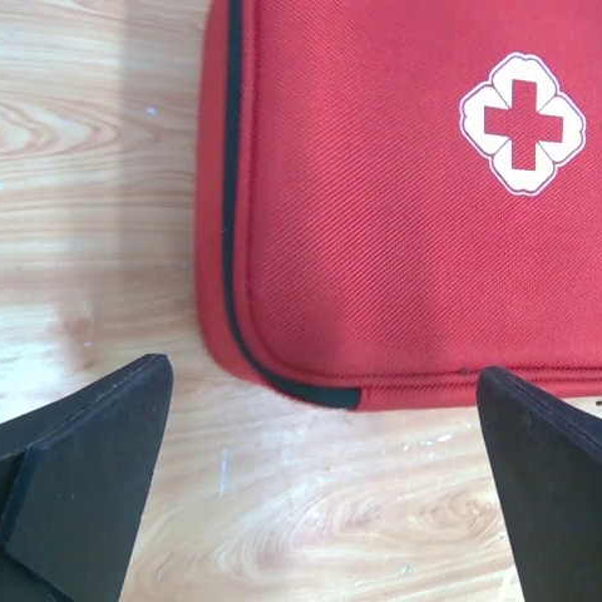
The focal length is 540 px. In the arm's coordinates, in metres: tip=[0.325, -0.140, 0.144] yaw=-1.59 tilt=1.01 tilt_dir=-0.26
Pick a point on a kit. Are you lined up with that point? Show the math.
Kit: pixel (460, 218)
Where the gripper would land, going straight down: (277, 369)
Error right in the image ≈ 0.074 m
Error up in the image ≈ 0.061 m
Image right, in the arm's axes = (cos(yaw), sin(yaw)) = (cos(-1.59), sin(-1.59)) = (-0.019, -1.000)
Image up, in the arm's axes = (-sin(yaw), cos(yaw)) = (1.000, -0.019)
Move = error right * image right + error up * image up = 0.074 * (-0.019, -1.000) + 0.061 * (1.000, -0.019) = (0.060, -0.075) m
New position = tip + move = (0.325, -0.140) + (0.060, -0.075) = (0.385, -0.215) m
Length of the move = sqrt(0.060^2 + (-0.075)^2) = 0.096 m
Lined up (within 0.02 m)? 0.096 >= 0.02, so no
